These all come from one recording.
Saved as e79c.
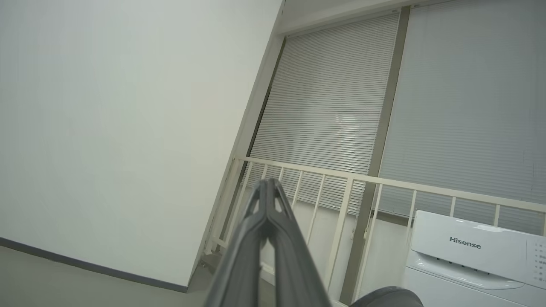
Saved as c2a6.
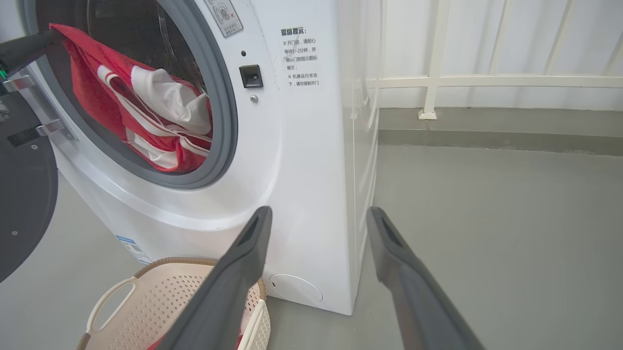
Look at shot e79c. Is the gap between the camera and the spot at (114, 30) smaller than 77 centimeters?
no
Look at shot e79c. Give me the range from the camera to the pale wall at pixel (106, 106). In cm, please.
104.6
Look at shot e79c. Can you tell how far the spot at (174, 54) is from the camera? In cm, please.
113.2
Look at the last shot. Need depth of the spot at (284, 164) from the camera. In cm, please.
26.1
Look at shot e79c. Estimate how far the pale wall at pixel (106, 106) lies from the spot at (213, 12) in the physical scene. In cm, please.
77.8
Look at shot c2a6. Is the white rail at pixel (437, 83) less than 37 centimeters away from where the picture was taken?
no
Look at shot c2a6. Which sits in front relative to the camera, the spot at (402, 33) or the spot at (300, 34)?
spot at (300, 34)
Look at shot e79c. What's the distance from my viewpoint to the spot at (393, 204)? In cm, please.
108.0
